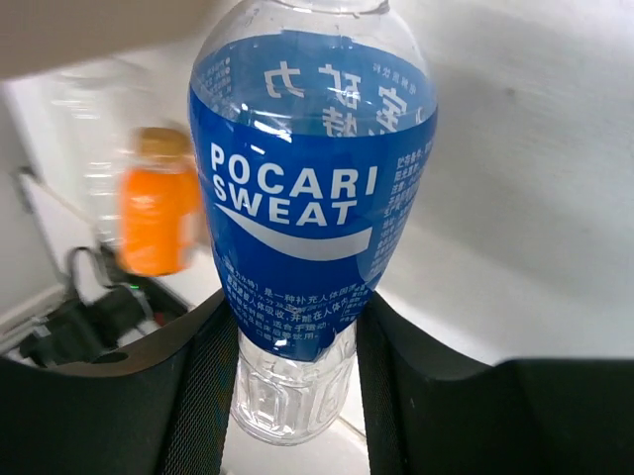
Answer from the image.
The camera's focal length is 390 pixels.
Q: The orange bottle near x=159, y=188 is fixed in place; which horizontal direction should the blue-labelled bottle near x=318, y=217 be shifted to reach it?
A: left
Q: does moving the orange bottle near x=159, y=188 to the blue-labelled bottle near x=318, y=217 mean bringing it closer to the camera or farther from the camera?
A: closer
